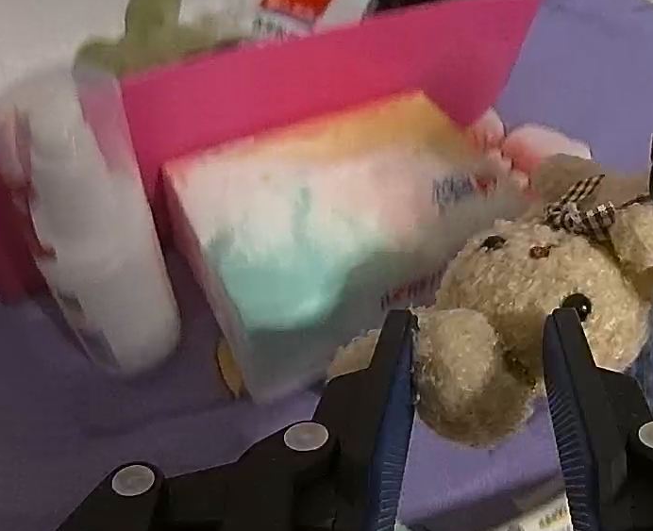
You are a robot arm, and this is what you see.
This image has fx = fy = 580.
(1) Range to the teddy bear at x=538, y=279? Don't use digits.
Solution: one hundred twenty-four millimetres
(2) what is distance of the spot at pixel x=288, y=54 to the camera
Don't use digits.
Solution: two hundred eight millimetres
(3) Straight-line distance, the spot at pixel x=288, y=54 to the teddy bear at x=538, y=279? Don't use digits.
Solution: one hundred thirty-three millimetres
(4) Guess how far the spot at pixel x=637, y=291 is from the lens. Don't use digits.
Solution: one hundred twenty-seven millimetres
